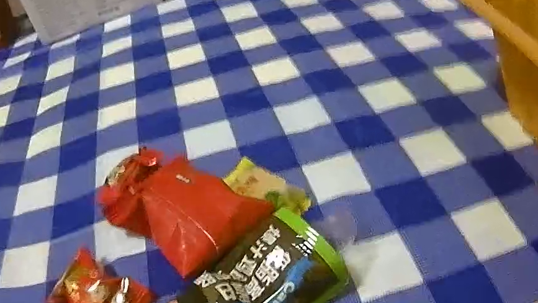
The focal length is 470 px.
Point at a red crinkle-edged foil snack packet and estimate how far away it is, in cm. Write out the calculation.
Pixel: (193, 217)
Edges: (154, 243), (224, 182)
Size in the image = sqrt((224 - 154)^2 + (243 - 182)^2) = 93 px
Real size: about 3.9 cm
Depth = focal length * real size / size in the image = 470 * 3.9 / 93 = 19.7 cm
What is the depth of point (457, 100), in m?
0.24
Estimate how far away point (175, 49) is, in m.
0.35
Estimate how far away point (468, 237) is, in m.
0.18
